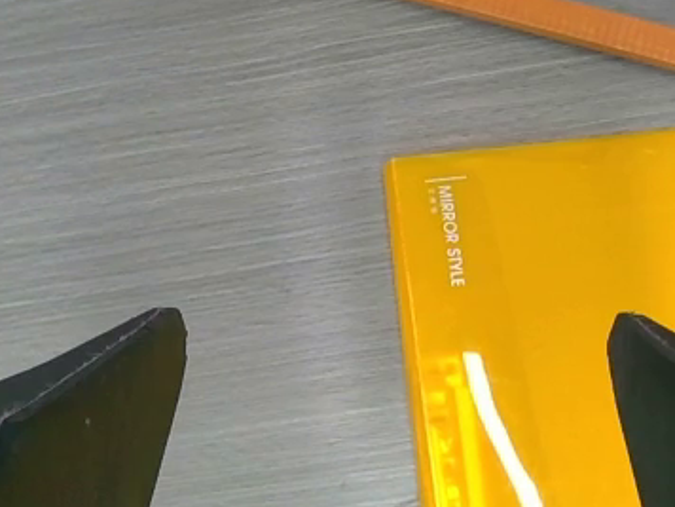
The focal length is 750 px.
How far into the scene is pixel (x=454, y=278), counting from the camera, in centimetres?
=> Its depth is about 37.4 cm.
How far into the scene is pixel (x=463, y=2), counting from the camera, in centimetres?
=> That's 38.8 cm.
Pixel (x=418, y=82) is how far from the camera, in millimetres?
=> It's about 410 mm away.
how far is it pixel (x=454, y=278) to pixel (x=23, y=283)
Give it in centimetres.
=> Around 23.9 cm, point to point.
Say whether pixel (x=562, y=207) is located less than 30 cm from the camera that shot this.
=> no
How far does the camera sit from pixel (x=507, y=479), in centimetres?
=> The camera is 36.1 cm from pixel (x=507, y=479).
